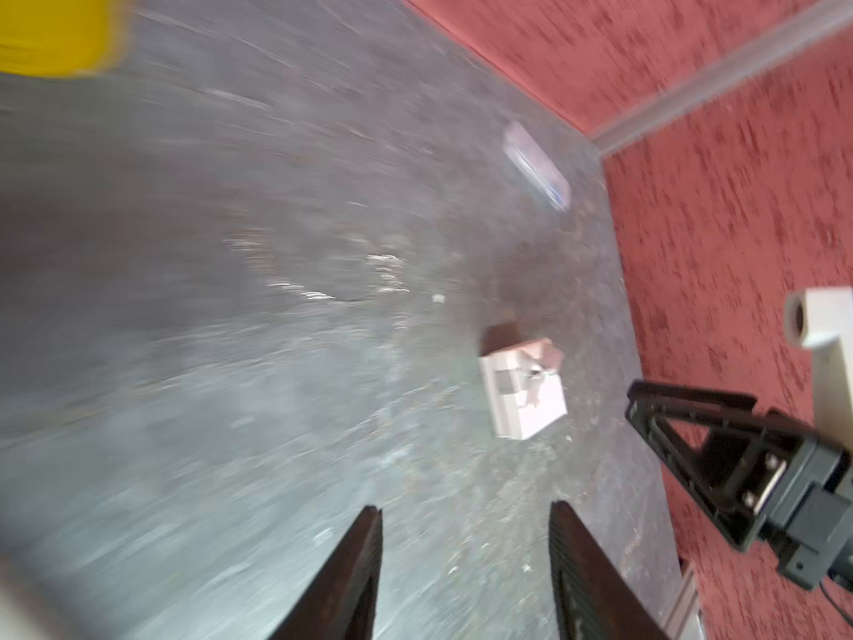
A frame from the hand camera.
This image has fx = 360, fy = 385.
What forward distance along the gripper's pointing direction separates the fingertips from the box located at 521,367? Tell me briefly.
Approximately 20.6 centimeters.
What lateral offset separates the box located at 521,367 from the gripper's fingertips? Tell me briefly.
Estimate: 4.9 centimeters to the right.
